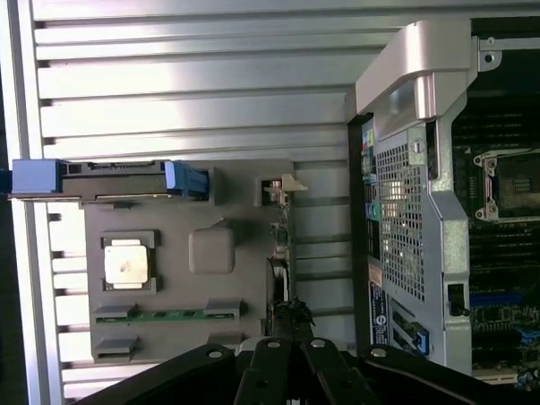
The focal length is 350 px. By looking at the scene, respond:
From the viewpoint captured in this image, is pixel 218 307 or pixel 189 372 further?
pixel 218 307

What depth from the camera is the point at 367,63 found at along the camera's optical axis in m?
0.372

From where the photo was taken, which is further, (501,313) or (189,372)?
(501,313)

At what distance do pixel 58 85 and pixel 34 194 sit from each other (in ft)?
0.698

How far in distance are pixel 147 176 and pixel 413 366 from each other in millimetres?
178

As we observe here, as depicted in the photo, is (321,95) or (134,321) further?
(321,95)

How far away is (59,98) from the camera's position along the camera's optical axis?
37.2 centimetres

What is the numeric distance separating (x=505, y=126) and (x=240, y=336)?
350 mm

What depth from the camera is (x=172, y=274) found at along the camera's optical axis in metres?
0.368

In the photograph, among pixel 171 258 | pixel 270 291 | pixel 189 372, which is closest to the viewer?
pixel 189 372

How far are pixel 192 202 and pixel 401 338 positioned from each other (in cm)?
23.4

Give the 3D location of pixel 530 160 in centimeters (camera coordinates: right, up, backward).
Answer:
(26.9, 4.3, -35.7)

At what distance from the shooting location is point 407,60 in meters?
0.212

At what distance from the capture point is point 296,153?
37.4cm

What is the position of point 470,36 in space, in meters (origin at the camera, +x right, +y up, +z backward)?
(0.117, 0.097, -0.205)

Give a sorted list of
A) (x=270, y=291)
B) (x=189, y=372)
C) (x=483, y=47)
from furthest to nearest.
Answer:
(x=270, y=291) > (x=483, y=47) > (x=189, y=372)

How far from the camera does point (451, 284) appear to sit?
0.684ft

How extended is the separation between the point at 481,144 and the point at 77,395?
504mm

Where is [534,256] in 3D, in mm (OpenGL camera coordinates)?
(275, -57, -359)

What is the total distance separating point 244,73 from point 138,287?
244 mm

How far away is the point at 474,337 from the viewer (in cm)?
36.1

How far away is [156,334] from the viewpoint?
1.207 feet

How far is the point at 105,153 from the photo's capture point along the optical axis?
372mm
